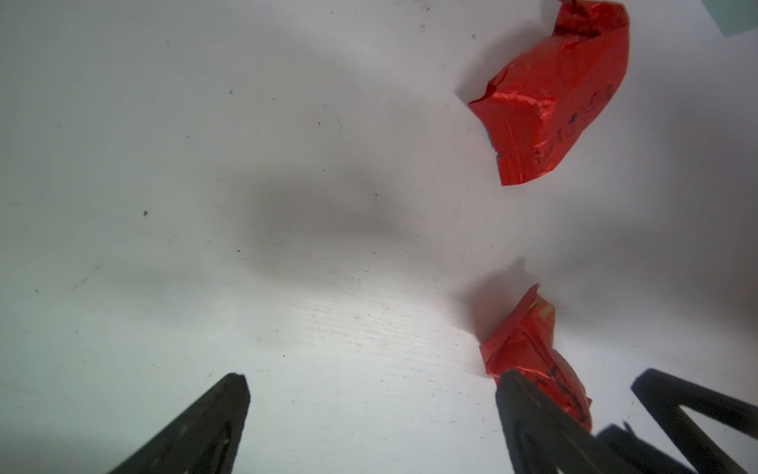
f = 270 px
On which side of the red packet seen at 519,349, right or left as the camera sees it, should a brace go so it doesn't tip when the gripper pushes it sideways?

right

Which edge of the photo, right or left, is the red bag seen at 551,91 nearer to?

right

